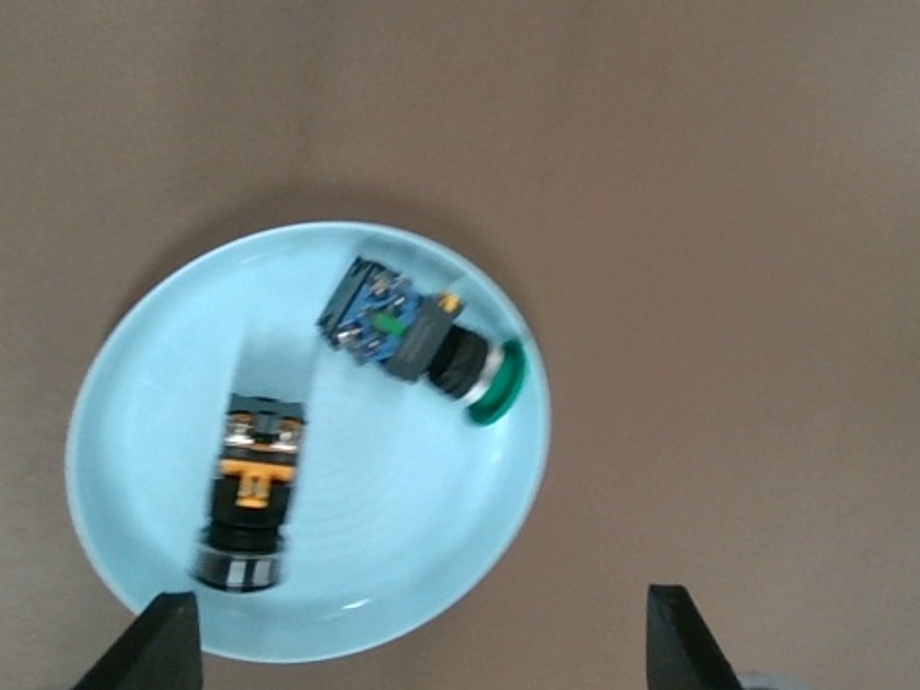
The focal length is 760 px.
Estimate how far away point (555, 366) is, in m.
0.345
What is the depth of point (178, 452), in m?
0.294
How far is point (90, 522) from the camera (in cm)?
27.6
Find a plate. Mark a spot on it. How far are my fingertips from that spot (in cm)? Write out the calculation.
Where the fingertips would meet: pixel (427, 603), depth ≈ 16.4 cm
Plate: pixel (415, 495), depth ≈ 33.5 cm
Ahead = object depth - fingertip depth = 33.5 - 16.4 = 17.1 cm
Right of the fingertips ≈ -1.6 cm
Down from the fingertips ≈ 1.7 cm
Total distance = sqrt(ahead^2 + right^2 + down^2) = sqrt(17.1^2 + (-1.6)^2 + 1.7^2) = 17.3 cm
